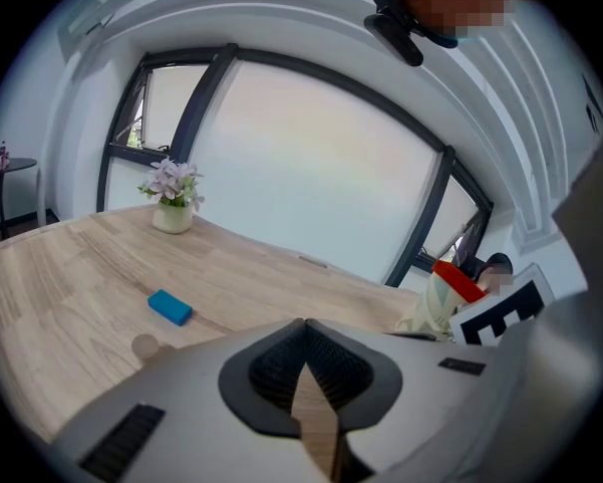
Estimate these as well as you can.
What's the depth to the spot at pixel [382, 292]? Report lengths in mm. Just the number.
545
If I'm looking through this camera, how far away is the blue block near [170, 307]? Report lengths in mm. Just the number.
156
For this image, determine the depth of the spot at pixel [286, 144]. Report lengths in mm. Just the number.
768
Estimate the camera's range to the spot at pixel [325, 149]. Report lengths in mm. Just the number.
788
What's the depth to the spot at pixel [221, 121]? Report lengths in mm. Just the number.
696
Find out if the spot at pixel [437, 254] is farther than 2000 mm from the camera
no
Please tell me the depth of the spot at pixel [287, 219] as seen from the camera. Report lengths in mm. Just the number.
890
